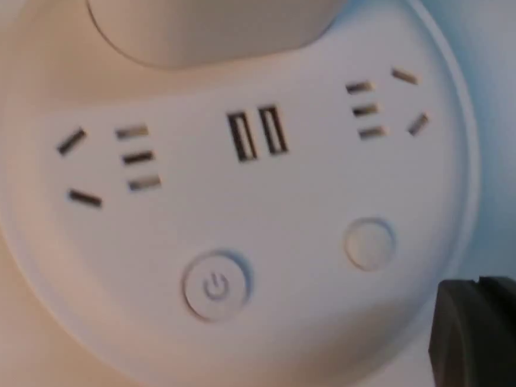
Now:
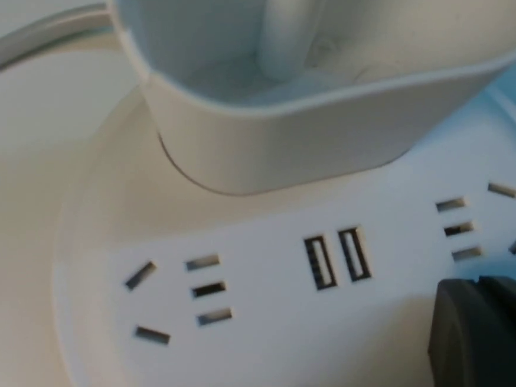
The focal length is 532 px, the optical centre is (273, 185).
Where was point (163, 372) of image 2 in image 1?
[96, 230]
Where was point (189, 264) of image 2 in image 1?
[119, 133]
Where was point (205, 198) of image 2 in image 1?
[133, 75]
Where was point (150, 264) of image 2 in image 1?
[81, 131]
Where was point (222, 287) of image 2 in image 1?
[151, 156]
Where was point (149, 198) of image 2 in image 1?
[78, 72]
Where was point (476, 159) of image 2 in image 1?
[383, 49]
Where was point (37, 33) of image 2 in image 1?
out of view
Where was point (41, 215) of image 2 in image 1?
out of view
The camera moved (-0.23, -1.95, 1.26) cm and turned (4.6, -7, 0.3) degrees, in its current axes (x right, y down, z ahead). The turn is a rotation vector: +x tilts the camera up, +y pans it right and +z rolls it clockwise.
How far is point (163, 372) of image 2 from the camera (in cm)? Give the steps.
Same point in image 1: (96, 230)
Lens distortion: small
Corrected for the turn = (96, 230) rotated by (-4.6, 7, -0.3) degrees = (165, 272)
Parallax in y = 272 - 372 = -100 px
Pixels from centre = 272 - 185 = 87 px
Depth = (focal length × move down - pixels from centre × move ahead) / parallax = (532 × (-1.95) - 87 × 1.26) / (-100) = (-1037.4 - 109.62) / (-100) = -1147.02 / (-100) = 11.5 cm
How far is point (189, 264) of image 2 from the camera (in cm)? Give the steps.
Same point in image 1: (119, 133)
Lens distortion: small
Corrected for the turn = (119, 133) rotated by (-4.6, 7, -0.3) degrees = (188, 177)
Parallax in y = 177 - 264 = -87 px
Pixels from centre = 177 - 185 = -8 px
Depth = (focal length × move down - pixels from centre × move ahead) / parallax = (532 × (-1.95) - (-8) × 1.26) / (-87) = (-1037.4 - (-10.08)) / (-87) = -1027.32 / (-87) = 11.8 cm
